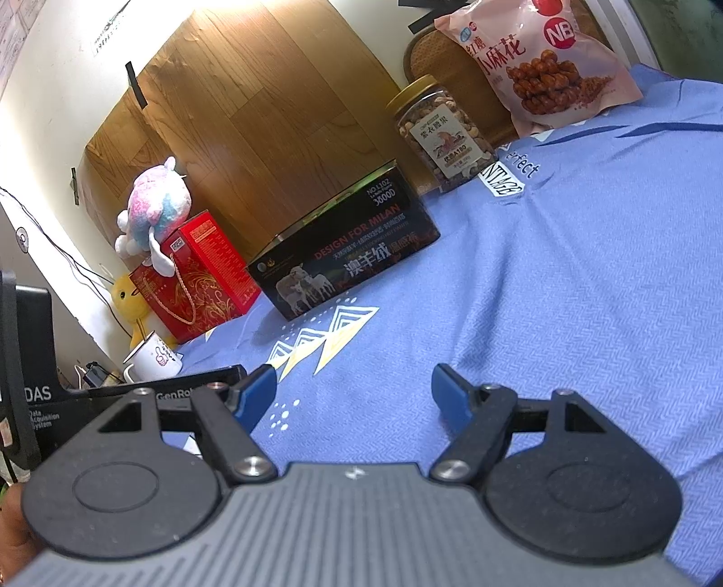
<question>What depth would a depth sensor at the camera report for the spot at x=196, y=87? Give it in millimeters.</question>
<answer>Roughly 486 mm.</answer>
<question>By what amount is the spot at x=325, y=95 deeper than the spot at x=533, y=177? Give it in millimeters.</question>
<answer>Roughly 193 mm.</answer>
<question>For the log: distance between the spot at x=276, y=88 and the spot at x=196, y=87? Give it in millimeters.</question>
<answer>Roughly 163 mm.</answer>
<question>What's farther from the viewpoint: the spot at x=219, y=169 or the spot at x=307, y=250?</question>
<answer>The spot at x=219, y=169.</answer>
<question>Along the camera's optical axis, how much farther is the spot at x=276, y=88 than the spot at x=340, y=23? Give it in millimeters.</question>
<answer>Roughly 67 mm.</answer>
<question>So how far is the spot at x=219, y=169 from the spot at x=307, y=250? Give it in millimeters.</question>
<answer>Roughly 357 mm.</answer>
